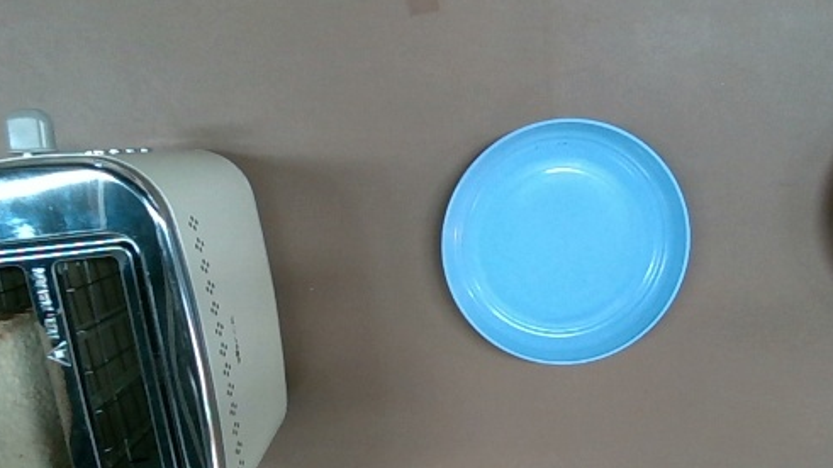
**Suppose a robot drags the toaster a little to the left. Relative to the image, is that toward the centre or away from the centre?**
away from the centre

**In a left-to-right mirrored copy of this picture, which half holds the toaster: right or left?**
right

